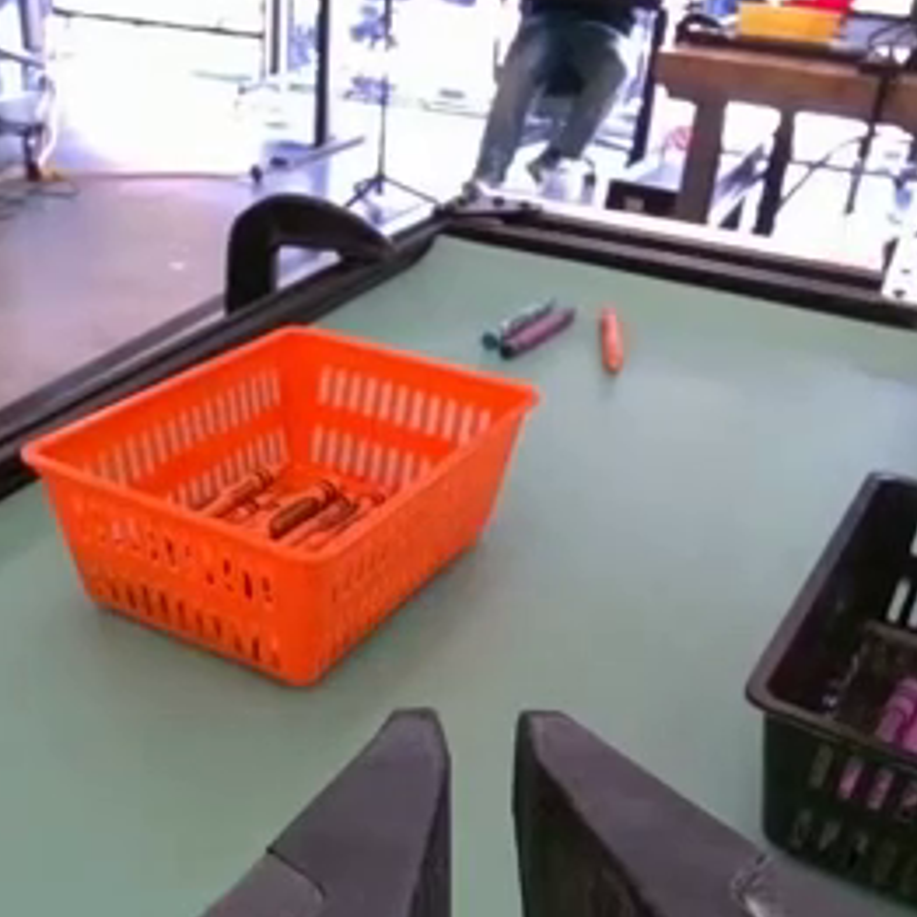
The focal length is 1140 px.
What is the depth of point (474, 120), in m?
3.637
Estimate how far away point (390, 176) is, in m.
3.500
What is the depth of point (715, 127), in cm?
188.6
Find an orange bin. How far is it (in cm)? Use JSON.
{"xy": [313, 404], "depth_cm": 47.3}
